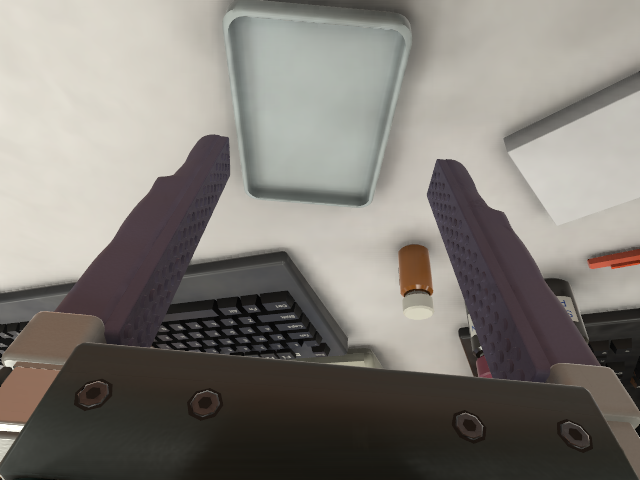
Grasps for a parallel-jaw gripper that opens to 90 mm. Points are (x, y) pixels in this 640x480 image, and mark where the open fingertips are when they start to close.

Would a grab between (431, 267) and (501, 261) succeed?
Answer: No

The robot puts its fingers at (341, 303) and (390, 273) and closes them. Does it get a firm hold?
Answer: No

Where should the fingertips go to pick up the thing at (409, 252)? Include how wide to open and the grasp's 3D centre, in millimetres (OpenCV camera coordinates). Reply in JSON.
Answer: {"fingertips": [[382, 275], [447, 270]], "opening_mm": 44, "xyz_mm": [66, 23, 285]}

